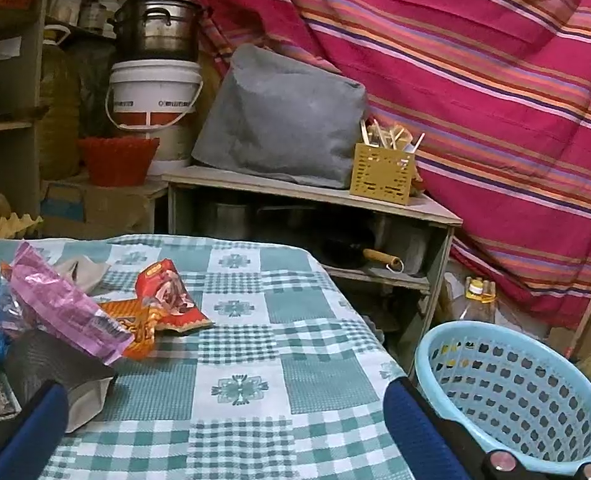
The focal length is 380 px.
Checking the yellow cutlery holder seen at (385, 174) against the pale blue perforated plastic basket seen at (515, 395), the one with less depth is the pale blue perforated plastic basket.
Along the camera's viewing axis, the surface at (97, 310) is 0.27 m out.
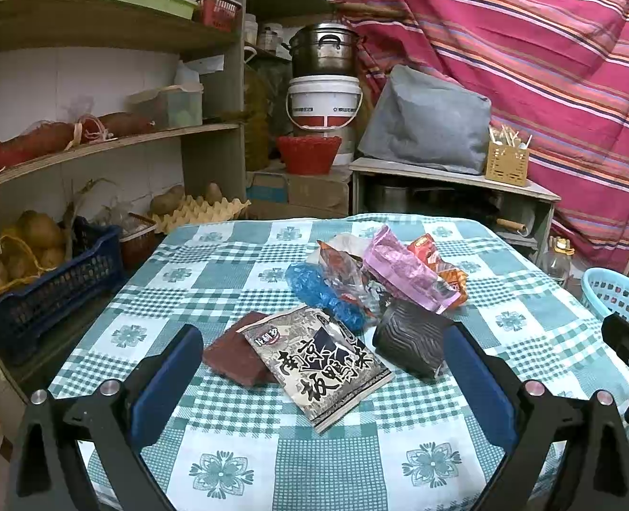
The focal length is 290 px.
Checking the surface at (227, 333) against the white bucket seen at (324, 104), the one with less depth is the surface at (227, 333).
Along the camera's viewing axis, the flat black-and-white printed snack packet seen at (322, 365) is 0.24 m out.
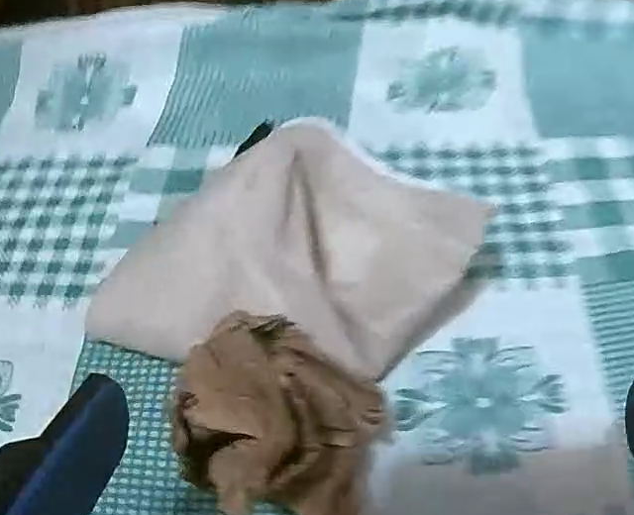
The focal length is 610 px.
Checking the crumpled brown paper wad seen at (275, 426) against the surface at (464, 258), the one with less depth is the crumpled brown paper wad seen at (275, 426).
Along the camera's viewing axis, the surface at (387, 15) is 0.27 m out.
